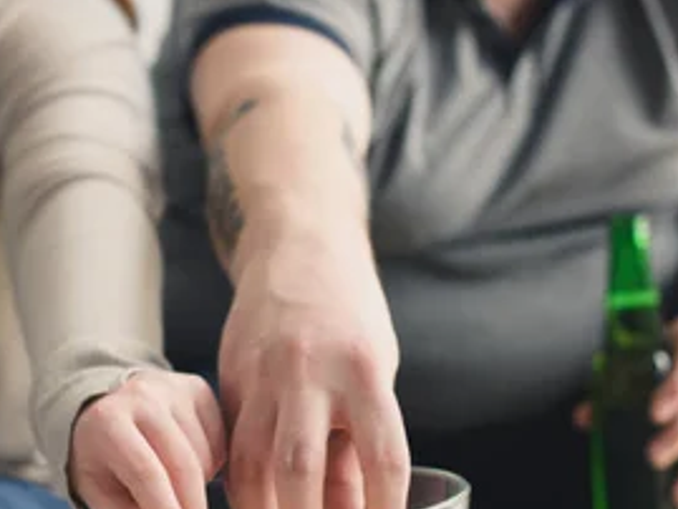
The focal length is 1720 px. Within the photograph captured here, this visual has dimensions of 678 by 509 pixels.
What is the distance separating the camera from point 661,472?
1.23 metres

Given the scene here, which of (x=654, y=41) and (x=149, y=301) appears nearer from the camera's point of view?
(x=149, y=301)

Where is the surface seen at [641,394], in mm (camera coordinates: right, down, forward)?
(224, 104, 1292)

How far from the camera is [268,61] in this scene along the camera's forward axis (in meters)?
1.15

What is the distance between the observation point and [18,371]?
1.27 metres

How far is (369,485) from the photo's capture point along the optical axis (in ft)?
2.35

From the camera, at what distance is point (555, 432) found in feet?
4.52

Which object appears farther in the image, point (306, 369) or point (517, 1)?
point (517, 1)

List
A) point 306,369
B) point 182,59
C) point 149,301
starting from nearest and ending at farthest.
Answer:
point 306,369 → point 149,301 → point 182,59

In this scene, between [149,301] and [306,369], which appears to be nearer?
[306,369]

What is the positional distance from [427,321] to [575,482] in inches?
6.8

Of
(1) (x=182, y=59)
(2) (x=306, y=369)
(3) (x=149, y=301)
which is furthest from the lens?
(1) (x=182, y=59)

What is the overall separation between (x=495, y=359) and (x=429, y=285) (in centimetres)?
8

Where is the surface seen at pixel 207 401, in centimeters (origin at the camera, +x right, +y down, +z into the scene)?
(-6, 7, 76)

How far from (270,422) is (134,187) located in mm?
408

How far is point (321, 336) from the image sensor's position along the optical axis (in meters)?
0.74

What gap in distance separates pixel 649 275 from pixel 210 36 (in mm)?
371

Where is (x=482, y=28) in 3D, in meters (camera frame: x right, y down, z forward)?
(0.11, -0.18, 1.38)

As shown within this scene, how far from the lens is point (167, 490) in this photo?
0.70 metres

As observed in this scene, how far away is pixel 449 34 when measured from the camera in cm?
137

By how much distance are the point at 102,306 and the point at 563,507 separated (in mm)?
506

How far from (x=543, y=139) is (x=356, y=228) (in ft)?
1.59

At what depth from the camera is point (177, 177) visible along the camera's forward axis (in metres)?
1.33
